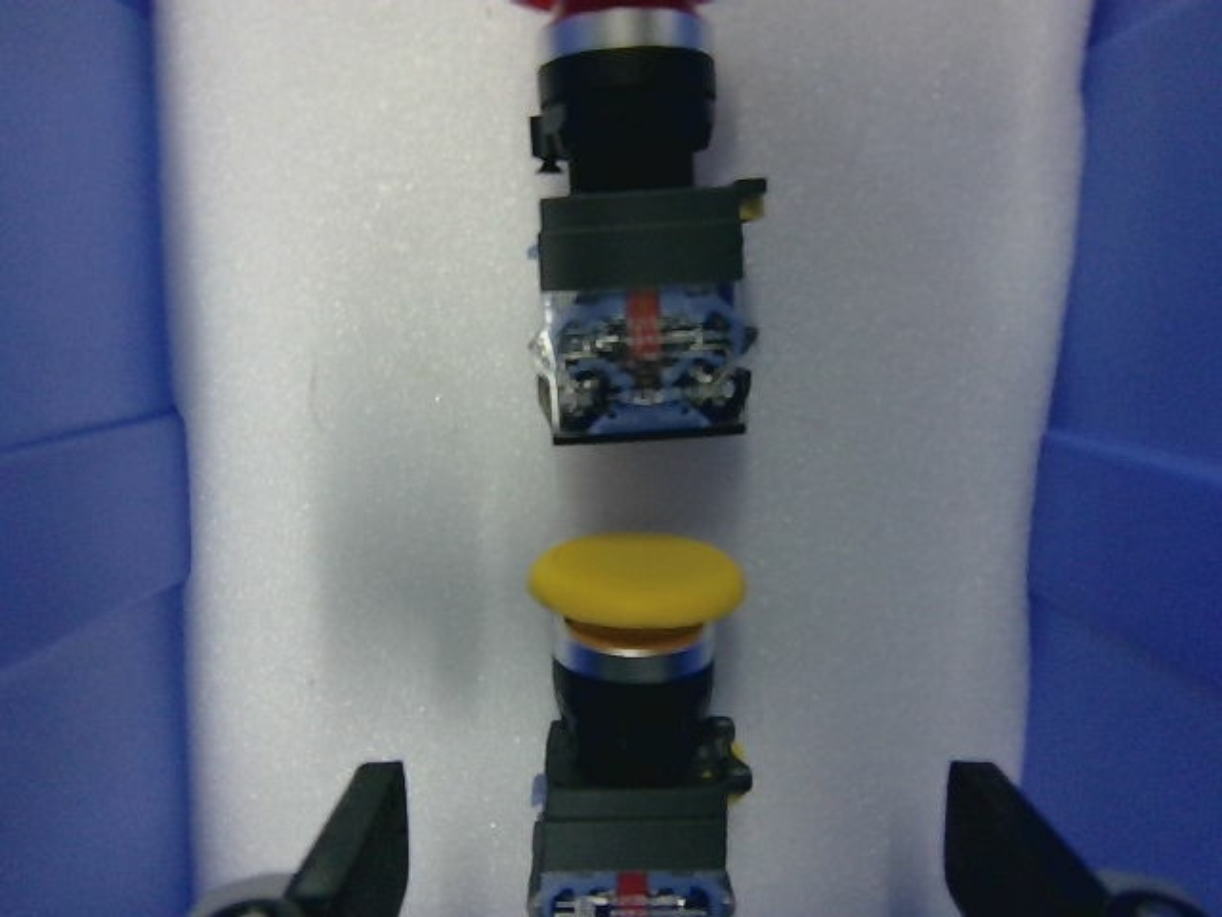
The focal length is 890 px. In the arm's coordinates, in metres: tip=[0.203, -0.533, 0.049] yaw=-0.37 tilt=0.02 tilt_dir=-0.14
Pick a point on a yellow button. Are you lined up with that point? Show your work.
Yellow button: at (621, 577)
Going straight down, the gripper lands at: (684, 779)
Gap right in the image ≈ -0.010 m
Gap up in the image ≈ 0.038 m
Image right, in the arm's axes = (cos(yaw), sin(yaw)) = (cos(-0.37), sin(-0.37)) = (0.932, -0.362)
Image up, in the arm's axes = (-sin(yaw), cos(yaw)) = (0.362, 0.932)
Move = gap right × image right + gap up × image up = -0.010 × (0.932, -0.362) + 0.038 × (0.362, 0.932) = (0.004, 0.039) m
Target = tip + move = (0.203, -0.533) + (0.004, 0.039) = (0.207, -0.494) m
Distance to move = √(0.004² + 0.039²) = 0.039 m
Lined up (within 0.02 m)? 0.039 ≥ 0.02, so no
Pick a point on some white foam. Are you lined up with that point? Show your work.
White foam: at (384, 486)
Going straight down, the gripper lands at: (684, 779)
Gap right in the image ≈ -0.056 m
Gap up in the image ≈ 0.052 m
Image right, in the arm's axes = (cos(yaw), sin(yaw)) = (cos(-0.37), sin(-0.37)) = (0.932, -0.362)
Image up, in the arm's axes = (-sin(yaw), cos(yaw)) = (0.362, 0.932)
Move = gap right × image right + gap up × image up = -0.056 × (0.932, -0.362) + 0.052 × (0.362, 0.932) = (-0.033, 0.069) m
Target = tip + move = (0.203, -0.533) + (-0.033, 0.069) = (0.170, -0.464) m
Distance to move = √((-0.033)² + 0.069²) = 0.076 m
Lined up (within 0.02 m)? 0.076 ≥ 0.02, so no
